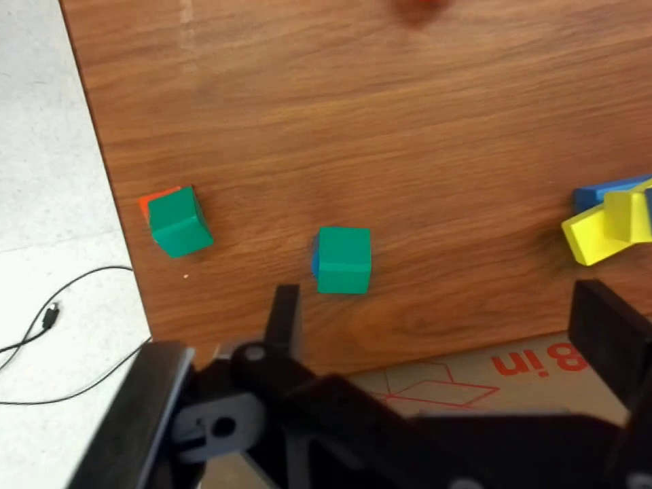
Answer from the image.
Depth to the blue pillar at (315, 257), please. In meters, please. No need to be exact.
Close to 0.31 m.
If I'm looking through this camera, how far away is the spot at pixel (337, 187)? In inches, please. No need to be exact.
Its depth is about 13 in.
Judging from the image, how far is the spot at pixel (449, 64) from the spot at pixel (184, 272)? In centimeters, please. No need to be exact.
About 23 cm.
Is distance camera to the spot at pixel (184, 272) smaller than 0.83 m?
yes
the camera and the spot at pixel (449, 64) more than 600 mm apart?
no
